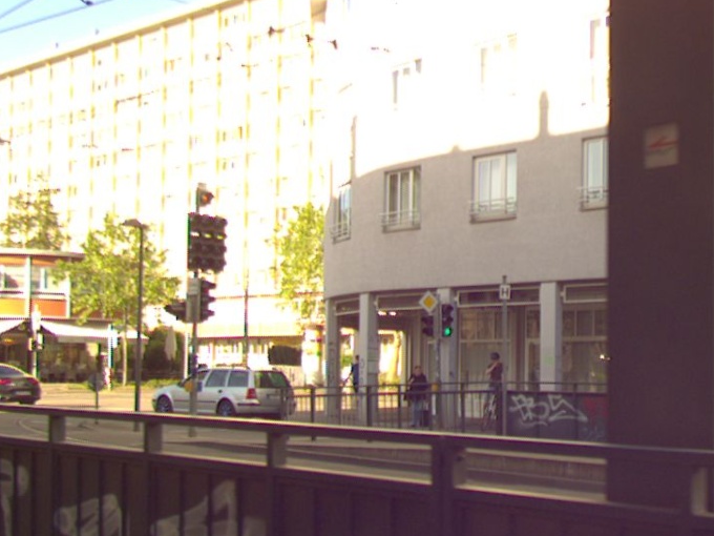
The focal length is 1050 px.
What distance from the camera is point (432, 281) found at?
26499 millimetres

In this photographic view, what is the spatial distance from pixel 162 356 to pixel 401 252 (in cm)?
5400

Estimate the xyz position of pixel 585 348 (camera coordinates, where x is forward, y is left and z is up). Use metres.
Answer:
(26.58, -5.94, -2.01)

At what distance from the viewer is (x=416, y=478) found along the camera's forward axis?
13.9 meters

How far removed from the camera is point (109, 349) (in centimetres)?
6762

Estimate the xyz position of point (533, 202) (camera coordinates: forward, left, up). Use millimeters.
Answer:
(24320, -4186, 1486)

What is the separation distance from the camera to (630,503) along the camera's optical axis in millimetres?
11309

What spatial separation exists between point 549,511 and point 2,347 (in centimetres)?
6238

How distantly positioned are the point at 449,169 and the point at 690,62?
24220 mm

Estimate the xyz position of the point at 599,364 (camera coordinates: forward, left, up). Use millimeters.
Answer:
(26793, -6356, -2449)

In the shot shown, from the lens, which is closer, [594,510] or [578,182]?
[594,510]

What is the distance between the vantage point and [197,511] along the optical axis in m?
11.2

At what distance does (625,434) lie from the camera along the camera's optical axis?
45.7ft

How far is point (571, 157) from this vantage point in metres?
23.6

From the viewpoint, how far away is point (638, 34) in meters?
2.45

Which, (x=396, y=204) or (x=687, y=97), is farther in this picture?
(x=396, y=204)

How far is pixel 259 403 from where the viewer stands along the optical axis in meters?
25.5

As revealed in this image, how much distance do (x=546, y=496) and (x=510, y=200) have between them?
13984 millimetres

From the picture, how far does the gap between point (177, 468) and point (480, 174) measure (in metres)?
12.3

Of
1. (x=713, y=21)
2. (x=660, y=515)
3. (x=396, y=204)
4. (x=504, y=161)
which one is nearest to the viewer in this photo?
(x=713, y=21)

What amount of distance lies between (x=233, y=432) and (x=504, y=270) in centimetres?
765

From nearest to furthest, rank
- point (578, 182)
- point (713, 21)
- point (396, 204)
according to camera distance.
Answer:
point (713, 21) < point (578, 182) < point (396, 204)
